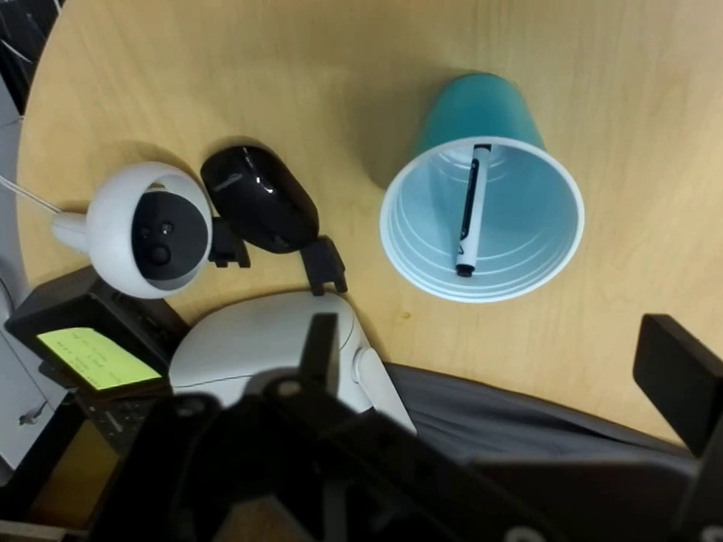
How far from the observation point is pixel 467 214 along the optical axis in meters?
0.31

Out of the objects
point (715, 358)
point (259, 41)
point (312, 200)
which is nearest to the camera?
point (715, 358)

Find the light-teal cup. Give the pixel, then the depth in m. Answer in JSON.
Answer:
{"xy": [483, 113], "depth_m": 0.266}

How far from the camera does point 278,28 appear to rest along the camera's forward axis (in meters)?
0.33

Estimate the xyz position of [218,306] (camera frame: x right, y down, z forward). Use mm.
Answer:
(-125, 31, 491)

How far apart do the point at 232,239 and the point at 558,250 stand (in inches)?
9.78

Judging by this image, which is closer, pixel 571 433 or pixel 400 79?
pixel 400 79

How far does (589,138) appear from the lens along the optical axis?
34.7cm

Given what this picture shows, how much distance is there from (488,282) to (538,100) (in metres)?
0.12

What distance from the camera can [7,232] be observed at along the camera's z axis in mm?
1146

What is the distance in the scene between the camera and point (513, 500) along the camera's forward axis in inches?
2.97

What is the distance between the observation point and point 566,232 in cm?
26.5

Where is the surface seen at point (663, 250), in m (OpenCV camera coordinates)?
(0.218, -0.015, 0.391)

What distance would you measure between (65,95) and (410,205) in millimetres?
251

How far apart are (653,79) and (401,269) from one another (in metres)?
0.19

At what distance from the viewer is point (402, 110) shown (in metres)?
0.35

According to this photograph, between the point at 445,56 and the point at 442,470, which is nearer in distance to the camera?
the point at 442,470

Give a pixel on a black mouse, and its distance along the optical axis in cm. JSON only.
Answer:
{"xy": [261, 199], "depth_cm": 37.4}

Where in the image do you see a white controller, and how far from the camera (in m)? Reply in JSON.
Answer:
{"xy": [148, 226], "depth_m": 0.402}

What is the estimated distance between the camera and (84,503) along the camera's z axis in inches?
60.33

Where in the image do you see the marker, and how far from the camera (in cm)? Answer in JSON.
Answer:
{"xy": [473, 211], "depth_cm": 31.0}
